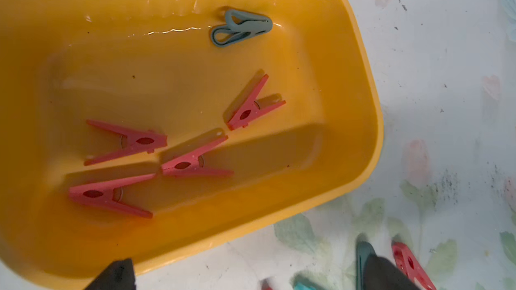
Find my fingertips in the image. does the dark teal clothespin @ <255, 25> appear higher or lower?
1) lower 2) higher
2)
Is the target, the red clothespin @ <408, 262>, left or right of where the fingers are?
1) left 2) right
2)
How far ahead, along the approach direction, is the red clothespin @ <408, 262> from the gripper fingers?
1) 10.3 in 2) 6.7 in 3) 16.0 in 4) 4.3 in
4)
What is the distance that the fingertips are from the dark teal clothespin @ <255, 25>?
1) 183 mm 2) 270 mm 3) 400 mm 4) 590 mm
1)
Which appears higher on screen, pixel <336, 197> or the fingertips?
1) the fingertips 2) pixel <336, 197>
2)
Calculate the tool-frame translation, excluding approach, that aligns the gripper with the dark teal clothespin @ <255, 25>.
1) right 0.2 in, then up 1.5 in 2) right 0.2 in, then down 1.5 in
1)
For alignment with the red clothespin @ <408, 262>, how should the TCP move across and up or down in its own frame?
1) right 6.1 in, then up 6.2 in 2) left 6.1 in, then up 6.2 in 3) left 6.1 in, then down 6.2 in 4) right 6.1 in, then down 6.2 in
4)
